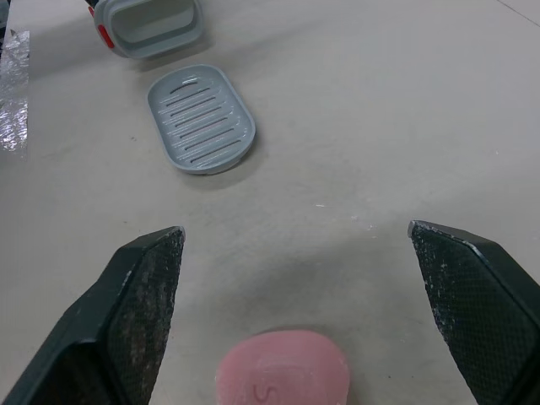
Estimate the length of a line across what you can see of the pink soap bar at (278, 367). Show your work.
Physical span: about 4.5 cm
Edges: (218, 367), (348, 367)
Apparent span = 348 - 218 = 130 px
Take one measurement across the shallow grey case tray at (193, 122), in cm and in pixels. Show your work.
Physical span: about 5.4 cm
Edges: (160, 134), (243, 105)
Apparent span = sqrt((243 - 160)^2 + (134 - 105)^2) = 88 px
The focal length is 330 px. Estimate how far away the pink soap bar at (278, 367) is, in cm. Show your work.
Depth = focal length * physical span / apparent span = 330 * 4.5 / 130 = 11.4 cm
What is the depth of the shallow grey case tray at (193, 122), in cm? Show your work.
Depth = focal length * physical span / apparent span = 330 * 5.4 / 88 = 20.3 cm
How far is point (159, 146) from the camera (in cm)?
20.1
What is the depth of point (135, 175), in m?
0.189
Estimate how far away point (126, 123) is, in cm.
21.6
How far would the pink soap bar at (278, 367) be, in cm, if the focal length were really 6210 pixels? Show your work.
Depth = focal length * physical span / apparent span = 6210 * 4.5 / 130 = 215.0 cm
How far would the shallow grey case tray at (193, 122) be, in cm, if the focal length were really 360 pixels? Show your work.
Depth = focal length * physical span / apparent span = 360 * 5.4 / 88 = 22.1 cm
